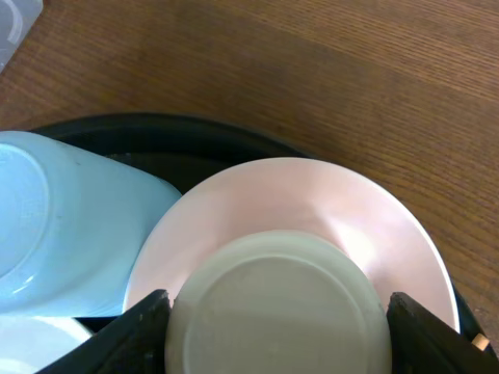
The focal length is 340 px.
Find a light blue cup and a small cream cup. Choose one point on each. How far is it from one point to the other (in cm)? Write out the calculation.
Light blue cup: pixel (31, 217), depth ≈ 9.8 cm
Small cream cup: pixel (276, 305), depth ≈ 8.1 cm
Difference in the image plane ≈ 7.4 cm
Depth difference = 9.8 − 8.1 = 1.7 cm
Straight-line distance = √(difference in the image plane² + depth difference²) = √(7.4² + 1.7²) = 7.6 cm
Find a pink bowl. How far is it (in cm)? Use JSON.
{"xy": [332, 208], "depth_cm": 12.7}
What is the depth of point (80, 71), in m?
0.215
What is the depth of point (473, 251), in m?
0.167
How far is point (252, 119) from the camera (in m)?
0.196
